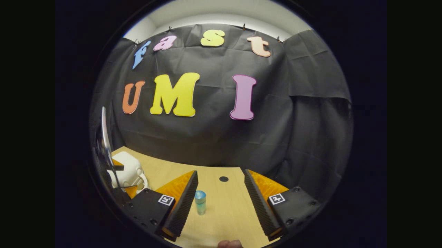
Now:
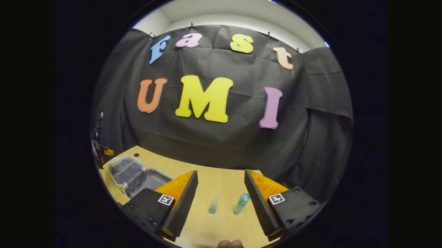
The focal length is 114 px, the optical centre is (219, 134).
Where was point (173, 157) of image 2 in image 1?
[152, 156]
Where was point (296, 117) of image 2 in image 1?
[277, 107]
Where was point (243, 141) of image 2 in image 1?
[217, 135]
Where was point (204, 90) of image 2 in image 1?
[173, 86]
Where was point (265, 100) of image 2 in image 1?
[235, 89]
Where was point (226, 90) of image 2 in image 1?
[192, 84]
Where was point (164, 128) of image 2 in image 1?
[142, 127]
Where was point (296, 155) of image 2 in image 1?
[282, 149]
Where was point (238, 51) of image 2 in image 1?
[208, 46]
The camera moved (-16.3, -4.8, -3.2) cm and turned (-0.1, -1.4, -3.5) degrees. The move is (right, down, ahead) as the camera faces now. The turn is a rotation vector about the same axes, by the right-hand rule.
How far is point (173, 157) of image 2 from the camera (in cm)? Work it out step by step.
Match in image 1: (152, 156)
Lens distortion: too large to triangulate
Depth: about 82.8 cm
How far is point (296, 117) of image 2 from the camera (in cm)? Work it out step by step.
Match in image 1: (277, 107)
Lens distortion: too large to triangulate
Depth: about 74.8 cm
